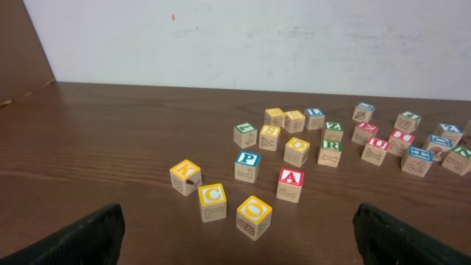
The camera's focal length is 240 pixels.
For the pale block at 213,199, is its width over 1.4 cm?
yes
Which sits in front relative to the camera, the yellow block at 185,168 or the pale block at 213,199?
the pale block
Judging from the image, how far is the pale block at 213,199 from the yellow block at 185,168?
6.6 cm
